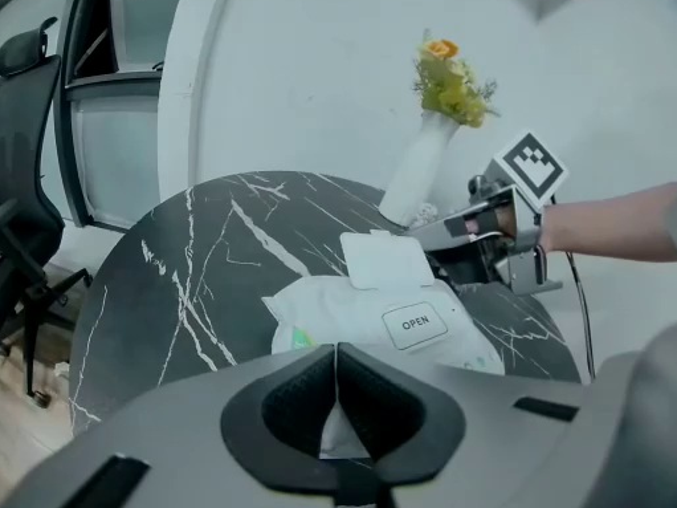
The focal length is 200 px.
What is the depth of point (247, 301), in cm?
16.7
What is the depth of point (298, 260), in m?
0.234
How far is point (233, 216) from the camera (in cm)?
26.4
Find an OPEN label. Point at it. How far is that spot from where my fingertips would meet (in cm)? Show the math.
Where the fingertips would meet: pixel (349, 343), depth ≈ 11.0 cm
OPEN label: pixel (415, 324), depth ≈ 12.8 cm
Ahead = object depth − fingertip depth = 12.8 − 11.0 = 1.8 cm
Right of the fingertips ≈ 4.7 cm
Down from the fingertips ≈ -0.3 cm
Straight-line distance = √(ahead² + right² + down²) = √(1.8² + 4.7² + (-0.3)²) = 5.0 cm
